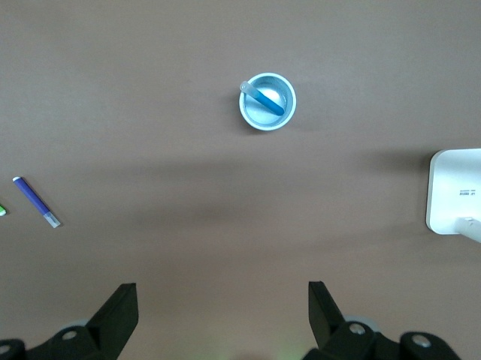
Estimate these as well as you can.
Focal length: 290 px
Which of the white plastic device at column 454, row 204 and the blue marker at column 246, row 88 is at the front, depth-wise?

The blue marker

